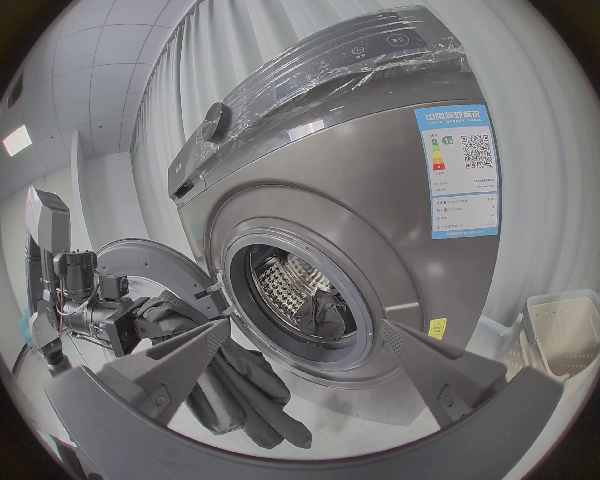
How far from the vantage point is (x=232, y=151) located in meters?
0.191

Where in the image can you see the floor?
(325, 416)

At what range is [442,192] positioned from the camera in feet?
0.335

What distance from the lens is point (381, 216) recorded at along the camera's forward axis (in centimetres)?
13.7

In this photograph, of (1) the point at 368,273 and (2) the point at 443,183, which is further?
(1) the point at 368,273

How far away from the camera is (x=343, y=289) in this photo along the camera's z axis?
19.0cm

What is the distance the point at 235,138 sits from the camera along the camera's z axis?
0.177 meters

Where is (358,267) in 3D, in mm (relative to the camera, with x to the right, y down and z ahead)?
(66, 32, 177)

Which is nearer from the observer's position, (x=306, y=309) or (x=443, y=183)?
(x=443, y=183)

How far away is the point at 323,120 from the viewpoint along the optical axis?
12.7 cm

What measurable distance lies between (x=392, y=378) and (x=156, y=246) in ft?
1.769

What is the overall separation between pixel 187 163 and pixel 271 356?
1.672 feet

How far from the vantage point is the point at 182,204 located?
0.341 metres

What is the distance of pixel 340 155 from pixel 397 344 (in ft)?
0.493

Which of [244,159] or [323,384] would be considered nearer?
[244,159]

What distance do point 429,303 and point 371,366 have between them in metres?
0.166

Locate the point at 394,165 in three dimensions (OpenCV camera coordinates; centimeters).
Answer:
(7.7, -6.1, 11.5)

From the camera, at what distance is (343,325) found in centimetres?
35.4

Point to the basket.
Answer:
(562, 331)
